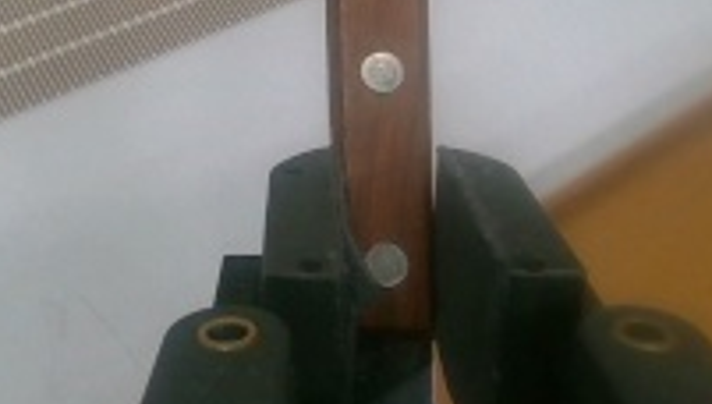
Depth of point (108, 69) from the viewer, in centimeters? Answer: It's roughly 19.6 centimeters from the lens.
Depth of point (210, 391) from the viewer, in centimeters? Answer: It's roughly 6.5 centimeters from the lens.
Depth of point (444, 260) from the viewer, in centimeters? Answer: It's roughly 9.7 centimeters from the lens.
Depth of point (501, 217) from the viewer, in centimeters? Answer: It's roughly 8.7 centimeters from the lens.
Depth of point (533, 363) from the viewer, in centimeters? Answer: It's roughly 7.9 centimeters from the lens.
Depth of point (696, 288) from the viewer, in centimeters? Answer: It's roughly 19.8 centimeters from the lens.
